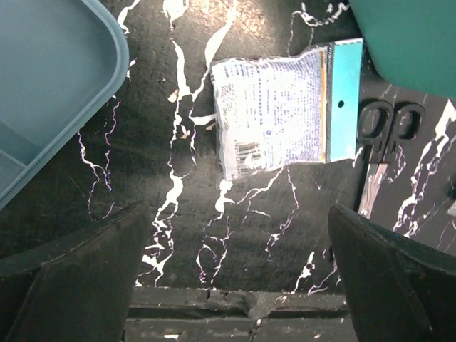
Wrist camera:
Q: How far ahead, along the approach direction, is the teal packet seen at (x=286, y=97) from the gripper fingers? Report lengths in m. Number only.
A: 0.069
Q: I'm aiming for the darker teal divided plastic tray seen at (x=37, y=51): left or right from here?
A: left
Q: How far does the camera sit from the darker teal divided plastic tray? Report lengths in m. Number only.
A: 0.145
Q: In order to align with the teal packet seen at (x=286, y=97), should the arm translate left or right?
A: right
